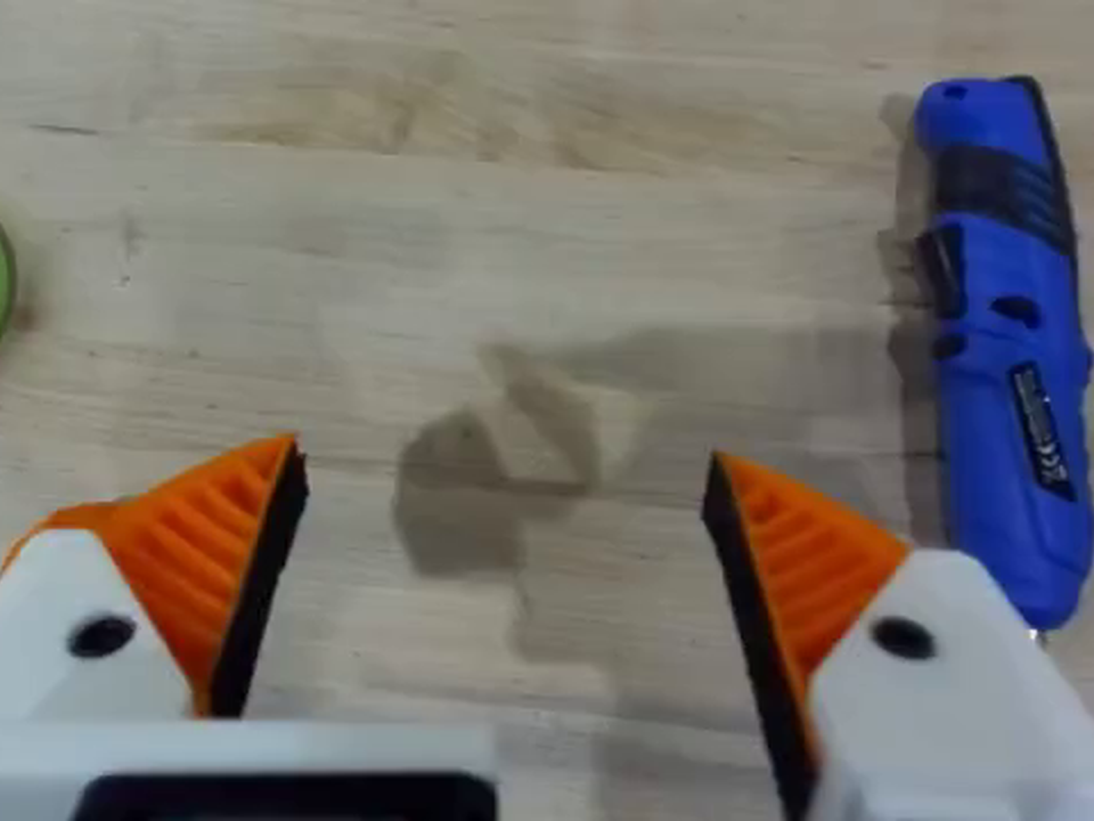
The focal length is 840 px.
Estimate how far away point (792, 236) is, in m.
0.344
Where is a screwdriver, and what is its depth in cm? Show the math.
Pixel: (999, 343)
Edge pixels: (979, 78), (1039, 627)
Size in pixels = √((1039 − 979)² + (627 − 78)²) = 552 px
Real size ≈ 20.2 cm
Depth = focal length × real size ÷ size in pixels = 840 × 20.2 ÷ 552 = 30.7 cm
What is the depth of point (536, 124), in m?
0.352
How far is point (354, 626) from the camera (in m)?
0.357
